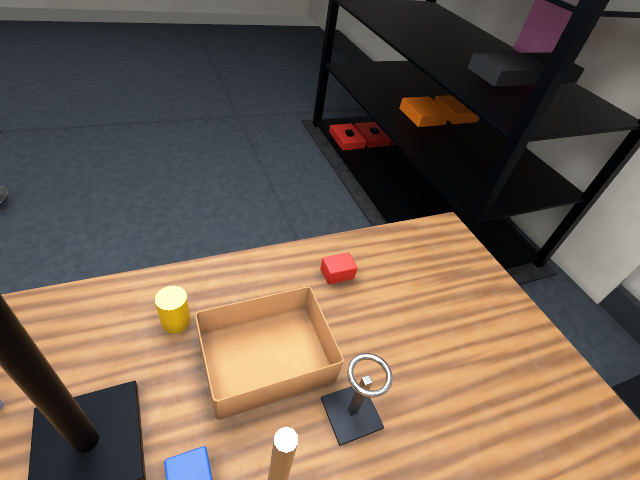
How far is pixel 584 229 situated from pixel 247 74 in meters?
3.145

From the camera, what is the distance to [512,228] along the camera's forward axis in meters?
2.599

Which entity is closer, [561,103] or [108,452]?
[108,452]

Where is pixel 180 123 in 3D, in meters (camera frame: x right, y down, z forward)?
(-1.083, -0.905, 3.080)

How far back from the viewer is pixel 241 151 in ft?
9.589

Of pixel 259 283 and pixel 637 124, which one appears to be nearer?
pixel 259 283

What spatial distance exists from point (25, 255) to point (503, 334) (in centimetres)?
220.5

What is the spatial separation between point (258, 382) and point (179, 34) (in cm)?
457.7

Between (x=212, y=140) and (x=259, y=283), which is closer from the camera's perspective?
(x=259, y=283)

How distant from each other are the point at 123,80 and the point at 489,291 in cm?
354.3

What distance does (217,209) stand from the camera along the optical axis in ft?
8.018

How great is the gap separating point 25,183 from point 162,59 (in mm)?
2053

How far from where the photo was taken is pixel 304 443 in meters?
0.759

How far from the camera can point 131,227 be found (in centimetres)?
224.2

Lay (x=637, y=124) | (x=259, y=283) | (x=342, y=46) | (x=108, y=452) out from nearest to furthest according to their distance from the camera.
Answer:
(x=108, y=452) → (x=259, y=283) → (x=637, y=124) → (x=342, y=46)

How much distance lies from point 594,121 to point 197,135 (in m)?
2.486

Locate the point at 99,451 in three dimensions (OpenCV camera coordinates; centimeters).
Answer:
(-37.9, 36.4, 68.2)

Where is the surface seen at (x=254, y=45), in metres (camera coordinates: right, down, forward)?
(-0.731, -2.169, 4.424)

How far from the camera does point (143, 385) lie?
2.609 feet

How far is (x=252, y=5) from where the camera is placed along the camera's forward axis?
5107 millimetres

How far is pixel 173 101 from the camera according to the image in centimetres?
330.5

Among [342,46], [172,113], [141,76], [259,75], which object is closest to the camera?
[172,113]

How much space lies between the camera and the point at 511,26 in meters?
2.593
